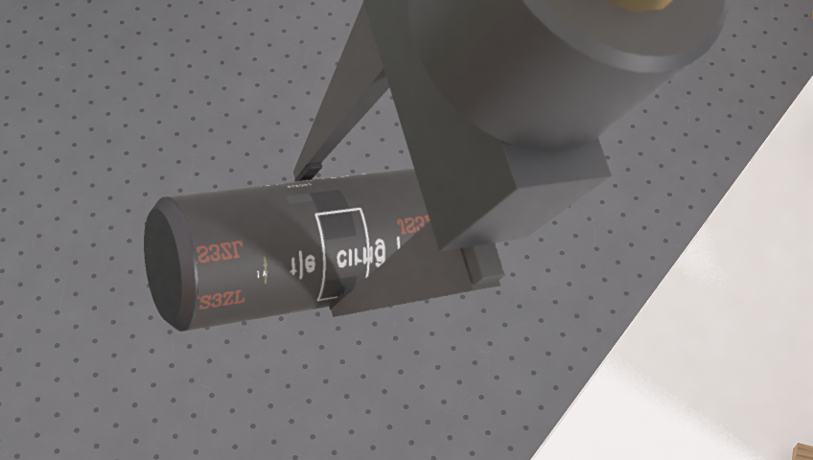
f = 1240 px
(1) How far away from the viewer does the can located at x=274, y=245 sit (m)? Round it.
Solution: 0.5 meters
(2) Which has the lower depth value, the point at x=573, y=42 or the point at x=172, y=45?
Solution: the point at x=573, y=42
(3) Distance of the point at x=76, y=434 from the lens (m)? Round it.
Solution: 1.5 meters
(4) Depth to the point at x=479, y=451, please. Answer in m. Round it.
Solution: 1.5 meters
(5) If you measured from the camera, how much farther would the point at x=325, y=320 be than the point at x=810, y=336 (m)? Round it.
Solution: 0.8 meters
